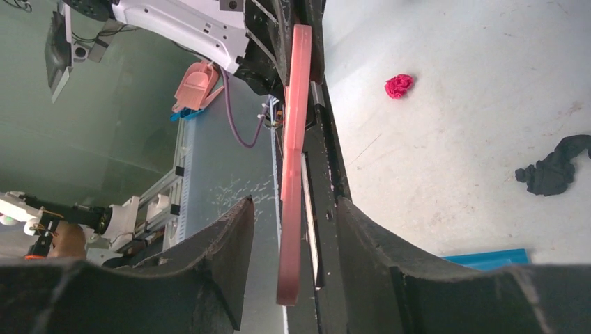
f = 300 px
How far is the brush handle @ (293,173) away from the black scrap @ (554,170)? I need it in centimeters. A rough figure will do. ~28 cm.
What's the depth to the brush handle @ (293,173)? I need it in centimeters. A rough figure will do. ~15 cm.
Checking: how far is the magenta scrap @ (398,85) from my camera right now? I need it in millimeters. ~429 mm.
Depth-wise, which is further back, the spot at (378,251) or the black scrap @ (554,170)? The black scrap @ (554,170).
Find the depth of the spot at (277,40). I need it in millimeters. ~203 mm.
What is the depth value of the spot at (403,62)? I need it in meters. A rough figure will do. ~0.45 m.
